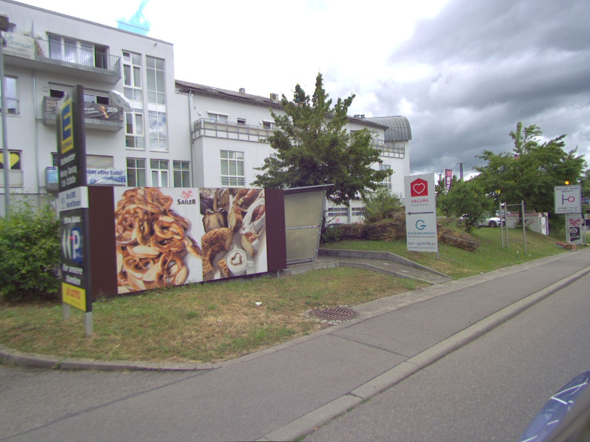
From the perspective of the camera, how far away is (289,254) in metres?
10.7

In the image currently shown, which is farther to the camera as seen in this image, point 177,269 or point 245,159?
point 245,159

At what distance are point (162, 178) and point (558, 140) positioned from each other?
31565mm

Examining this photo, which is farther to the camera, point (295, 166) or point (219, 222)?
point (295, 166)

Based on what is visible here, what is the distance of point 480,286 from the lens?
839cm

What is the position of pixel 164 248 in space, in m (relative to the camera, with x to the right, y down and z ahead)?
(-2.78, 0.55, 7.62)

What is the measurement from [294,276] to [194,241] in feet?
8.74

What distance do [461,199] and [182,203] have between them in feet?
49.1

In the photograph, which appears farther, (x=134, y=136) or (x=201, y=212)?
(x=134, y=136)

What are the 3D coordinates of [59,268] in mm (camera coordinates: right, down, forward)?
(-4766, 934, 7111)

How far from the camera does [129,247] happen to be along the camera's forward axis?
7153mm

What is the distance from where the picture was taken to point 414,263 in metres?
10.6

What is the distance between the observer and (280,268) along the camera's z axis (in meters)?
9.63

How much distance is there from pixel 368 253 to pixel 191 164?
2146 cm

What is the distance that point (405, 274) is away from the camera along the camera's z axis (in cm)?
957

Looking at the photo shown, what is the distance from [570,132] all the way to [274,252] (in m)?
30.2

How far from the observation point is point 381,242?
43.9 ft

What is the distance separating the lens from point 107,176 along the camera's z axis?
78.4 ft

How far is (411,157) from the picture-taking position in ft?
170

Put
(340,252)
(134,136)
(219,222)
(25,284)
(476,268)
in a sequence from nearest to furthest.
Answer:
1. (25,284)
2. (219,222)
3. (476,268)
4. (340,252)
5. (134,136)

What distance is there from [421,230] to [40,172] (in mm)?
23362

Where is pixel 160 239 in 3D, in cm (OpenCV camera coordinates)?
(-286, 38, 757)

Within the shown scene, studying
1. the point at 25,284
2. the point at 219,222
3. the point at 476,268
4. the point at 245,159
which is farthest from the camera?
the point at 245,159
